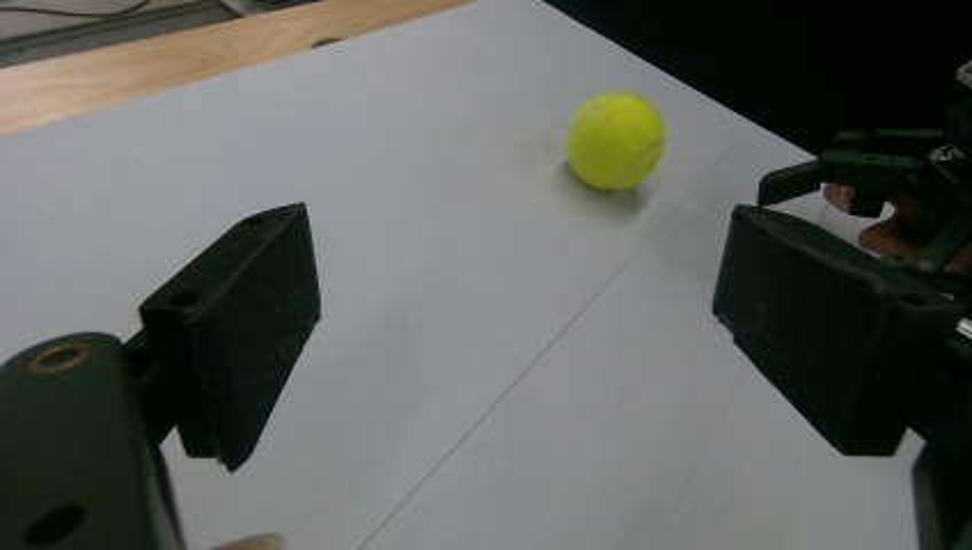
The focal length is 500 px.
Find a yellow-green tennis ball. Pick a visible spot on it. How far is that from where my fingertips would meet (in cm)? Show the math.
Where the fingertips would meet: pixel (508, 253), depth ≈ 10.8 cm
Yellow-green tennis ball: pixel (615, 136), depth ≈ 32.1 cm
Ahead = object depth − fingertip depth = 32.1 − 10.8 = 21.3 cm
Right of the fingertips ≈ 7.9 cm
Down from the fingertips ≈ -8.5 cm
Total distance = √(ahead² + right² + down²) = √(21.3² + 7.9² + (-8.5)²) = 24.3 cm
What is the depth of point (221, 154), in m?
0.305
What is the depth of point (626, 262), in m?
0.325
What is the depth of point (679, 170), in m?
0.413
